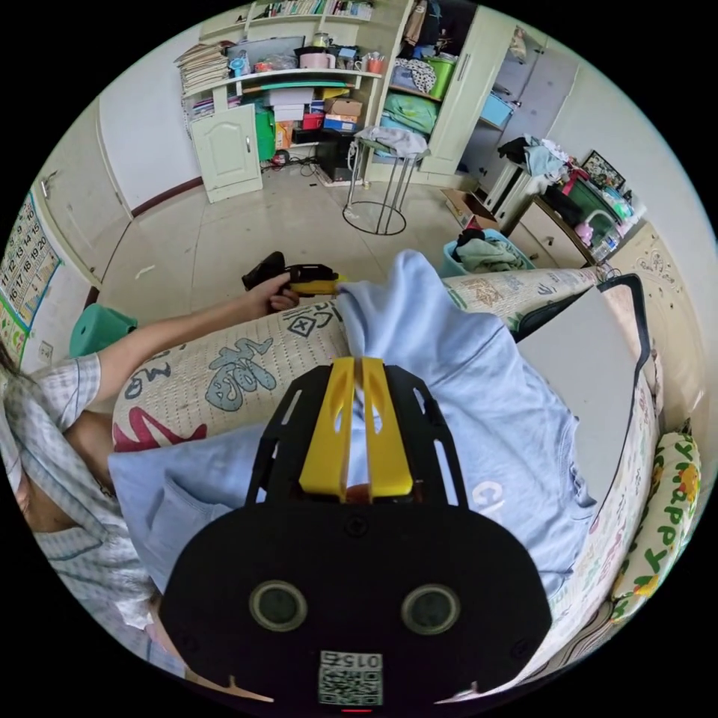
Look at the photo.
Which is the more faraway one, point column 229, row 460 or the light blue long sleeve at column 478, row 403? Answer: the light blue long sleeve at column 478, row 403
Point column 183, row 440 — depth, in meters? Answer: roughly 0.170m
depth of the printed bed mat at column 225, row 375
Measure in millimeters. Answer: roughly 216mm
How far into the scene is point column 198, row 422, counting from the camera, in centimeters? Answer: roughly 18.2cm
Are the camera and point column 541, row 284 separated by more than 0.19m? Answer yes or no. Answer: yes
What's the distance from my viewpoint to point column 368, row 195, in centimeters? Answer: roughly 141.2cm
